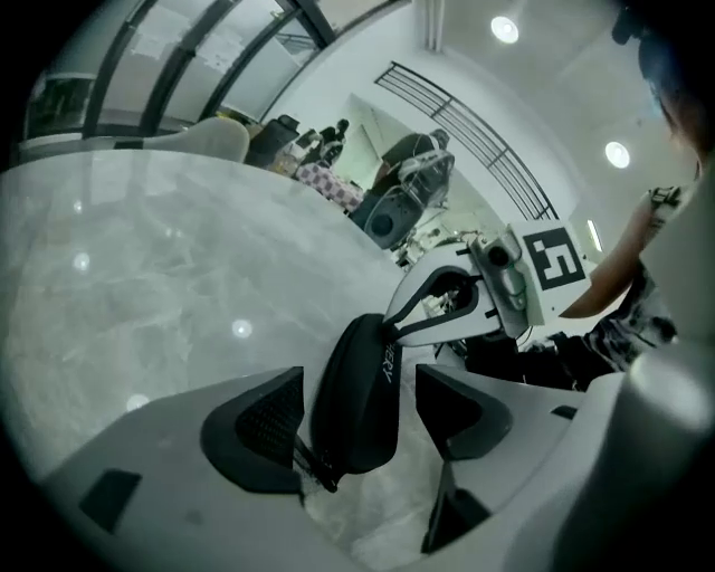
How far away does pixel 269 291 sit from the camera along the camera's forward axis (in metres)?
0.17

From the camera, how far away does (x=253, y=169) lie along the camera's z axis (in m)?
0.35

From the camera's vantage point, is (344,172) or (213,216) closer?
(213,216)

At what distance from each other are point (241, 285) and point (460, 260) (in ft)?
0.71

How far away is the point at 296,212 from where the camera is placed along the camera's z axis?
34.9cm

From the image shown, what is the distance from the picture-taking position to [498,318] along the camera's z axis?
0.13m

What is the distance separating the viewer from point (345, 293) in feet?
0.88

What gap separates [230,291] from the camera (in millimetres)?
133

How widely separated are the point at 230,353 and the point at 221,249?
117 mm

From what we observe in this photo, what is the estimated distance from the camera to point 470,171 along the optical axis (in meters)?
2.43

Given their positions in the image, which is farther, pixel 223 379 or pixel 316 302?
pixel 316 302

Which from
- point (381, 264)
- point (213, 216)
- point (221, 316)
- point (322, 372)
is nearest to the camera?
point (221, 316)

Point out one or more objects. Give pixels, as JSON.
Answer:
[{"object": "thin zipper cord", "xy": [304, 460]}, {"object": "black glasses case", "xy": [361, 385]}]

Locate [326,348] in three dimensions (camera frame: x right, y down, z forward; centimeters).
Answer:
(-3.6, 6.7, 17.1)

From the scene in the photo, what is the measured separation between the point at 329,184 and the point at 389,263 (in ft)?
3.73

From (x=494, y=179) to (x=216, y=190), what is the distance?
3954mm

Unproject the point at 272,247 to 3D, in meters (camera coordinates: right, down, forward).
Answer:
(-0.124, -0.053, 0.216)

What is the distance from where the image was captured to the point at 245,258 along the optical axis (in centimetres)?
16.9
